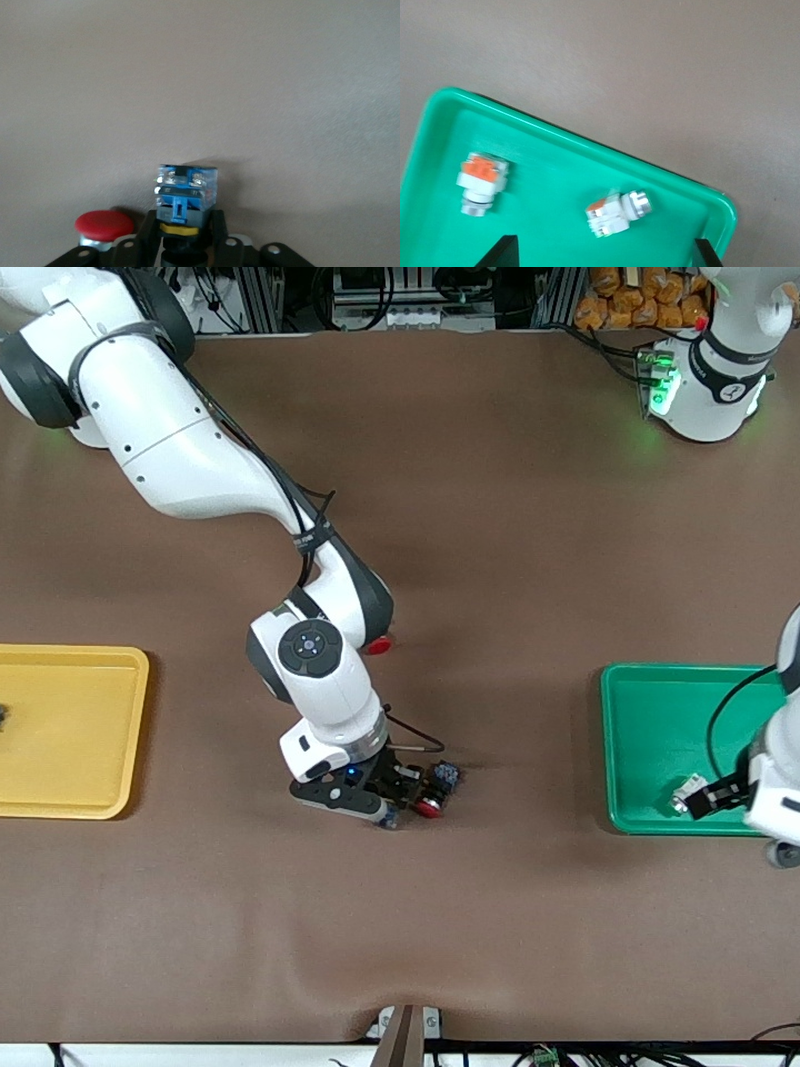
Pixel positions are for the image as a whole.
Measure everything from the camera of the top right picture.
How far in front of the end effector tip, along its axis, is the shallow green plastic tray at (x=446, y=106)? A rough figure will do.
15 centimeters
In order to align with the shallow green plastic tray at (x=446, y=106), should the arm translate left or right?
left
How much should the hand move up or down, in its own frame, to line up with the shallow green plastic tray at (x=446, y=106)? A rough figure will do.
9 centimeters up
